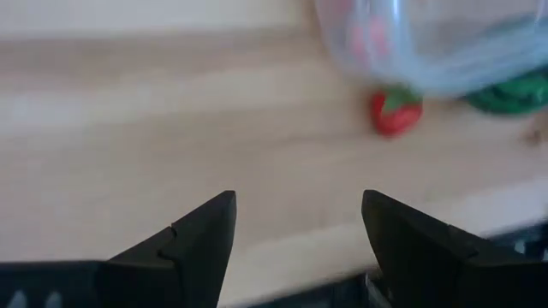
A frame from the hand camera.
In the left-right direction, the strawberry near (396, 111) is displaced from the claw by 0.06 m right.
Depth-wise, along the approach, the strawberry near (396, 111) lies in front of the fingers by 0.08 m.
